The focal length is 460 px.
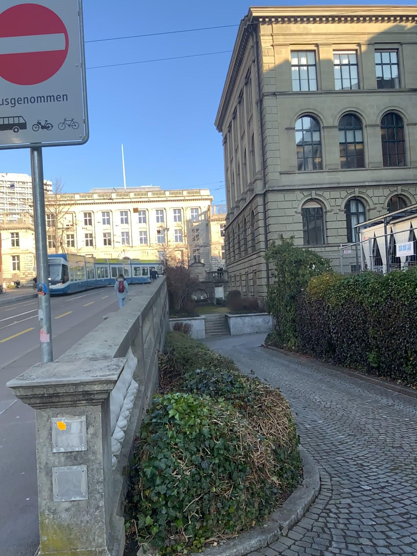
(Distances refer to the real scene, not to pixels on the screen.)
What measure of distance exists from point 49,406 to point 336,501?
8.94 ft

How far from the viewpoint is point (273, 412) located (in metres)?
4.32

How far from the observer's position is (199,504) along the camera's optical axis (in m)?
2.88

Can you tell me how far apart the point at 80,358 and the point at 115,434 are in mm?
471

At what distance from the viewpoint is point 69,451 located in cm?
232

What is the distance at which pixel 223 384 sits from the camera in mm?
4617

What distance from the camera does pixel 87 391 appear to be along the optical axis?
7.53 ft

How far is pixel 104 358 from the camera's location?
2664 mm

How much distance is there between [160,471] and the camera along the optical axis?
9.22 ft

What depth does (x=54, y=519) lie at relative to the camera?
91.3 inches

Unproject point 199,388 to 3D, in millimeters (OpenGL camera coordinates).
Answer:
(-78, -1167, -4629)

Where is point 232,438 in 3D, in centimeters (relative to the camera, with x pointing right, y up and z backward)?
(17, -113, -313)

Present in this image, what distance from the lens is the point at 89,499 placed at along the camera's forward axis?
232 centimetres

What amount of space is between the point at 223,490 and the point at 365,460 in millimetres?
2476

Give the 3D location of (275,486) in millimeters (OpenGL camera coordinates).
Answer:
(531, -1669, -3605)
